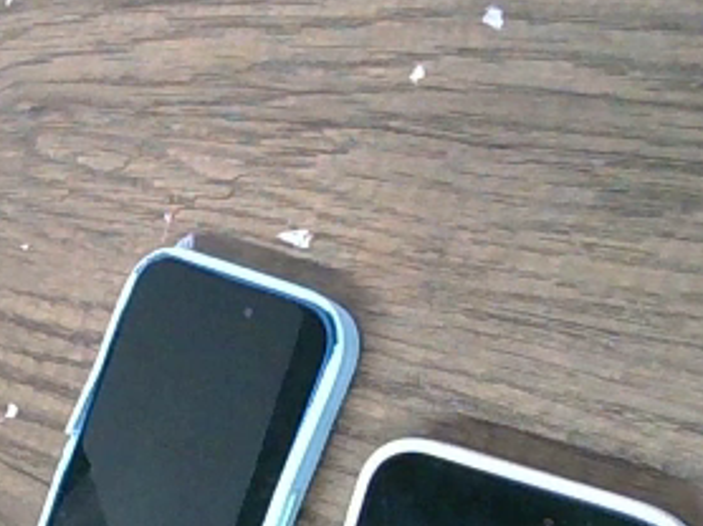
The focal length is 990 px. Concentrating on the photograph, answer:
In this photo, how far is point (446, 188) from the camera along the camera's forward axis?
258 millimetres

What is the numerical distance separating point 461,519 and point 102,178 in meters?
0.166

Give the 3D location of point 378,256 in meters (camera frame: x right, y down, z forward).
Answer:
(0.006, -0.001, 0.262)

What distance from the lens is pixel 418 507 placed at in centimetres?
22.6

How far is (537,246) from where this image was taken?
243mm

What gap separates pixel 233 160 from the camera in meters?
0.294

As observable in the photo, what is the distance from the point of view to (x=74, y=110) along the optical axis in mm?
333

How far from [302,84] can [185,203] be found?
0.049 meters

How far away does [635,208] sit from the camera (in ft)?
0.771

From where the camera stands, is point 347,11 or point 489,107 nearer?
point 489,107

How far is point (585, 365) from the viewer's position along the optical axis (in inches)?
9.06

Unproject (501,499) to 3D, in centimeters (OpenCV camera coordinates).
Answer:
(3.2, 5.1, 21.8)

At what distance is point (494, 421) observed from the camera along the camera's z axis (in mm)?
236

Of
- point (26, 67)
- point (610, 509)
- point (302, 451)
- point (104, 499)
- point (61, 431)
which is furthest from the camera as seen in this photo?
point (26, 67)

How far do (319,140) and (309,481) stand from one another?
9.4 cm

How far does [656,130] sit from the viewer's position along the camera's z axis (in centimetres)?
23.8

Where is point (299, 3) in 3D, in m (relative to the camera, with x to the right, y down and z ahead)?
(-0.016, -0.076, 0.296)

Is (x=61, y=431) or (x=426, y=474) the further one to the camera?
(x=61, y=431)

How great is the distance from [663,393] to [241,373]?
0.100 metres

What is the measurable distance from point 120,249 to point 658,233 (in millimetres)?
157

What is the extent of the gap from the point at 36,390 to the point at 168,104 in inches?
4.00

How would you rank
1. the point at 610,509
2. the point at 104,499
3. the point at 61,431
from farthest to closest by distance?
1. the point at 61,431
2. the point at 104,499
3. the point at 610,509
